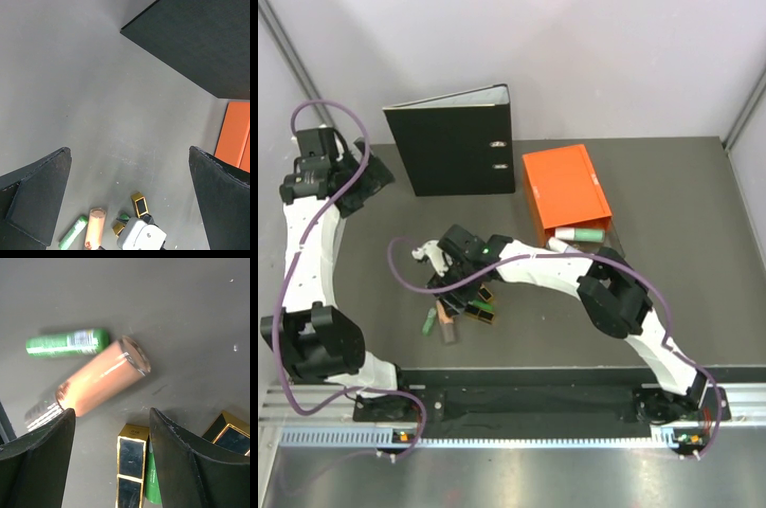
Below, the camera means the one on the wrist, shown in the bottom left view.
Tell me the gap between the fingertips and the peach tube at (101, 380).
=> 2.5 centimeters from the fingertips.
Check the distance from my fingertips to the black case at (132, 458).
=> About 4.3 centimeters from the black case at (132, 458).
